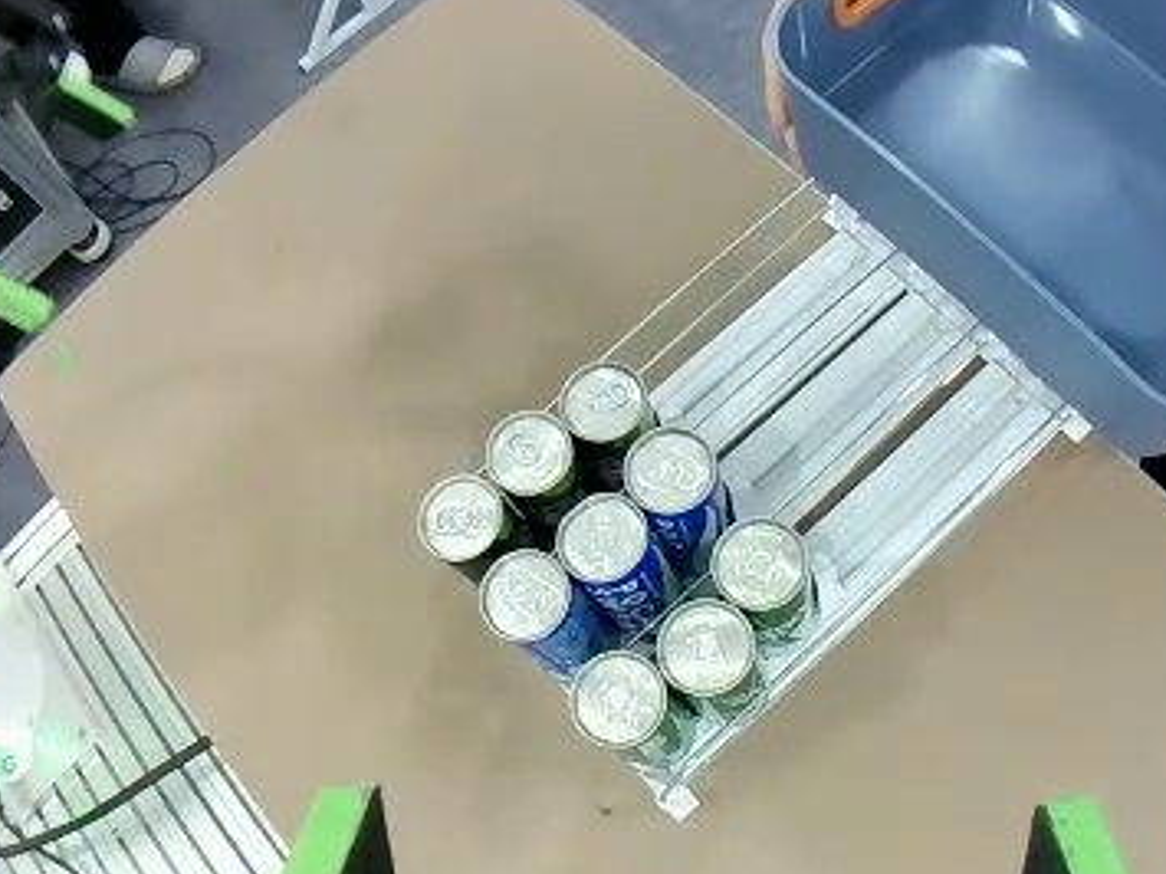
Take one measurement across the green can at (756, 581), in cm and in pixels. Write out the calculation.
True size ≈ 5.2 cm
Edges: (714, 581), (812, 581)
Size in the image = 812 − 714 = 98 px
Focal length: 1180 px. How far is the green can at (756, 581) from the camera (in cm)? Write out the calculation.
Depth = focal length × true size / size in the image = 1180 × 5.2 / 98 = 62.6 cm
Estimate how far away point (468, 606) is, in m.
0.792
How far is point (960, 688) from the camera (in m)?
0.729
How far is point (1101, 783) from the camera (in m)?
0.697
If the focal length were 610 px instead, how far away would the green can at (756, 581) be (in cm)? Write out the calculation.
Depth = focal length × true size / size in the image = 610 × 5.2 / 98 = 32.4 cm
